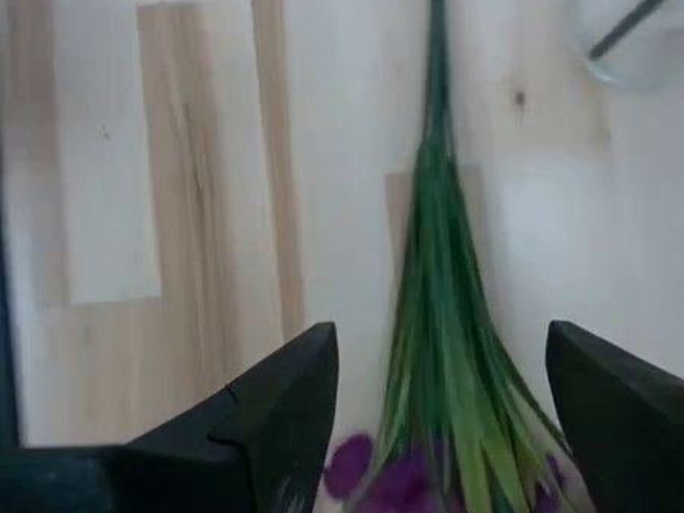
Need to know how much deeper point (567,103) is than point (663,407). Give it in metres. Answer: It's 0.126 m farther away.
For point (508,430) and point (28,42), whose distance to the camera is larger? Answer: The farther one is point (28,42).
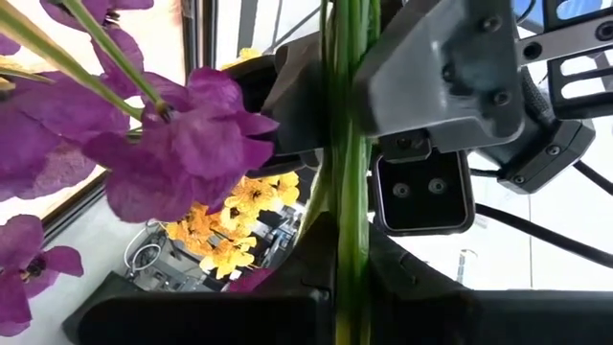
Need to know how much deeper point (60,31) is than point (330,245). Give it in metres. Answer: It's 0.275 m farther away.
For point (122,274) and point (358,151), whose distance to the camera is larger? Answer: The farther one is point (122,274).
